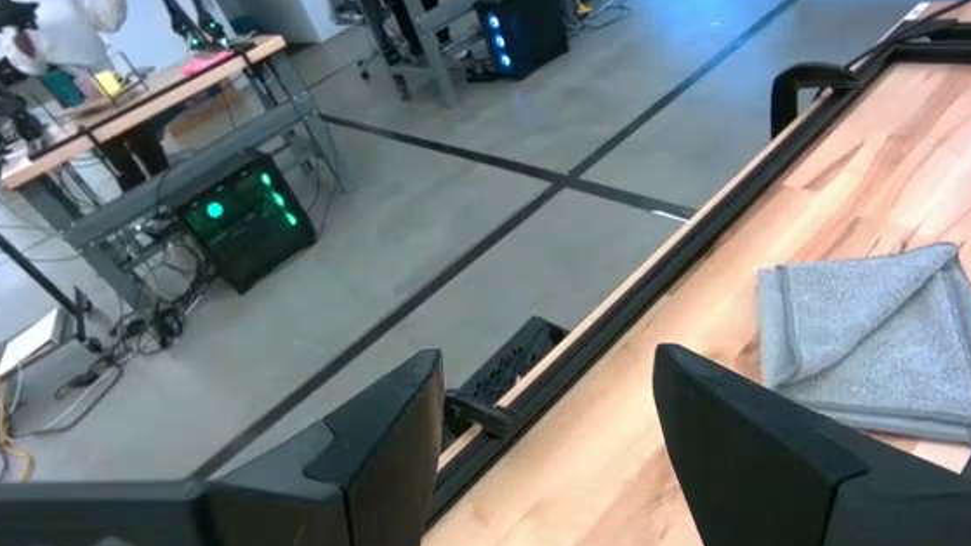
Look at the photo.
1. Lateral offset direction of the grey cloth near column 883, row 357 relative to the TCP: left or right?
right
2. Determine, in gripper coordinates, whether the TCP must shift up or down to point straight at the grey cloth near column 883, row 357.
down
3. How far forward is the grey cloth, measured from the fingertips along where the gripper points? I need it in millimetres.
267
